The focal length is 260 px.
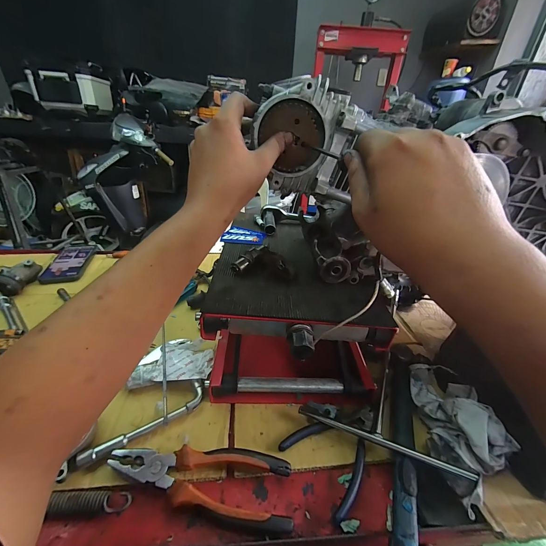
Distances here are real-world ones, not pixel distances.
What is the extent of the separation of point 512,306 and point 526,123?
283 mm

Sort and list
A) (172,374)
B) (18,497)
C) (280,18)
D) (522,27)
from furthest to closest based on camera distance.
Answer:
(280,18) > (522,27) > (172,374) > (18,497)

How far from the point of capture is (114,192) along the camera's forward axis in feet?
5.732

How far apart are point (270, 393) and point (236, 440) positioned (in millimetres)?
75

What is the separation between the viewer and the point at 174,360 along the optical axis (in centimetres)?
40.1

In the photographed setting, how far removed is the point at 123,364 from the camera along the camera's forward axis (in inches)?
8.48

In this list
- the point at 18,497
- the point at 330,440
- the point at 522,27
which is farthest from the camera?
the point at 522,27

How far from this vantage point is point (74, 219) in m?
1.776

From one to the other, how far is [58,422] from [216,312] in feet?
0.500

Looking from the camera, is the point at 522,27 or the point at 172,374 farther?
the point at 522,27

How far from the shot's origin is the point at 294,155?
1.044ft

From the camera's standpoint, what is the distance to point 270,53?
7.420 feet

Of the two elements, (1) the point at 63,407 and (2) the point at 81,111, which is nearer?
(1) the point at 63,407

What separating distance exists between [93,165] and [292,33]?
6.283ft

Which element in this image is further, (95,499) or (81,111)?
(81,111)

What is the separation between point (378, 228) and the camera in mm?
184

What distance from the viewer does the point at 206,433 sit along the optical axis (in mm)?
338

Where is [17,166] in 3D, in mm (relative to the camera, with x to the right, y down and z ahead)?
(-1424, -594, 1438)

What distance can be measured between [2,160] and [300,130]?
1.874 meters

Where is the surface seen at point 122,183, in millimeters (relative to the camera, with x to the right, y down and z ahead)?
(-1016, -604, 1751)

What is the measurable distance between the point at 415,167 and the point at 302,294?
8.10 inches

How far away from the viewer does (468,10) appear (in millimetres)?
1724

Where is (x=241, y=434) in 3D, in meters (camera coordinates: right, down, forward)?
(-0.041, 0.204, 0.338)
